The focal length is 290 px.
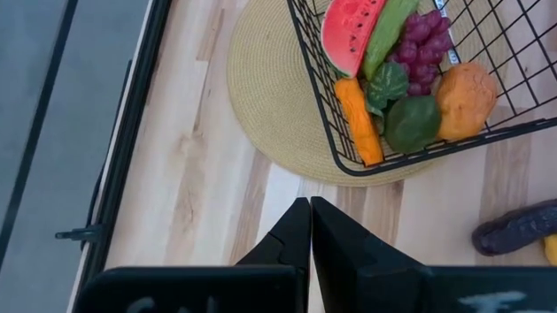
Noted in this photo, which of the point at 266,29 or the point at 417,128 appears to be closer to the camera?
the point at 417,128

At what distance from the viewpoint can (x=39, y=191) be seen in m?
1.573

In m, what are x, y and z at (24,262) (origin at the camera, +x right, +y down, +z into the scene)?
(-1.357, 0.565, 1.523)

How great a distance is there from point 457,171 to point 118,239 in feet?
1.587

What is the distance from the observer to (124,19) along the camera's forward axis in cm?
161.7

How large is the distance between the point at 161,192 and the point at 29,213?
1.662 m

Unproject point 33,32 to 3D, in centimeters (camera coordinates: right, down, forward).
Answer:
(-150.0, -76.0, 176.2)

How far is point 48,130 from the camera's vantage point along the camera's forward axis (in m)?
1.622

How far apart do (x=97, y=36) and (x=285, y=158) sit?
5.793ft

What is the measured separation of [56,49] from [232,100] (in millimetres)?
1866

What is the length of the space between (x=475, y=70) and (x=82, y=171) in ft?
5.777

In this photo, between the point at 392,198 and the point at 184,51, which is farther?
the point at 184,51

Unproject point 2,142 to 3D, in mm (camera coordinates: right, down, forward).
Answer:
(-1619, -80, 1683)

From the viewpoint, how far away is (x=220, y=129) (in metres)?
0.426

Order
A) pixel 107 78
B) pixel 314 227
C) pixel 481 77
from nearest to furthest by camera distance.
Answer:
pixel 314 227
pixel 481 77
pixel 107 78

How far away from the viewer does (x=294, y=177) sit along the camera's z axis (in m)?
0.390

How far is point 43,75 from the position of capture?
169.0 cm

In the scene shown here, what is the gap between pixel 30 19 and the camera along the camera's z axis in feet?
5.859

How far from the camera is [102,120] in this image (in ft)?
5.070

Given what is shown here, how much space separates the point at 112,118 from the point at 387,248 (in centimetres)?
174.5

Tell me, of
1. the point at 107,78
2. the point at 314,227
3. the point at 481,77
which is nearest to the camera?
the point at 314,227

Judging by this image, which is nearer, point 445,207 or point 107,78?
point 445,207

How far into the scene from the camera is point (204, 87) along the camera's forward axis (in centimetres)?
44.4
